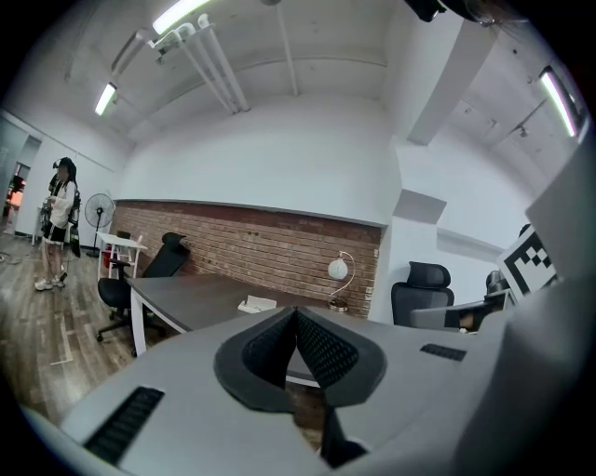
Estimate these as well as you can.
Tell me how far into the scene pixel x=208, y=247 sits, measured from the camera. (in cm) 132.4 cm
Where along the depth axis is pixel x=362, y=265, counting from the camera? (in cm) 107.2 cm
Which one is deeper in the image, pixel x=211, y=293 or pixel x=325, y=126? pixel x=325, y=126
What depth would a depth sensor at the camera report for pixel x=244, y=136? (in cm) 132.4 cm
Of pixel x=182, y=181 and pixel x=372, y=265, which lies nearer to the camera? pixel x=372, y=265
